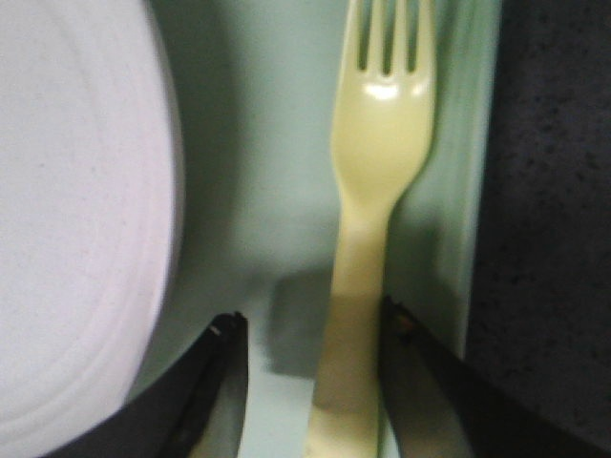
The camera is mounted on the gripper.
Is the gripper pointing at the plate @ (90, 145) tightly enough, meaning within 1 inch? no
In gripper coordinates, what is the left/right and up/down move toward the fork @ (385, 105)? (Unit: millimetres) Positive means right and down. 17, -56
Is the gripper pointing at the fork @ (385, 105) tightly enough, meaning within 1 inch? no
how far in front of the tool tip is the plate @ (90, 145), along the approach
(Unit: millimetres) 44
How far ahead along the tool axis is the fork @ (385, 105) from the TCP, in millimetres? 21
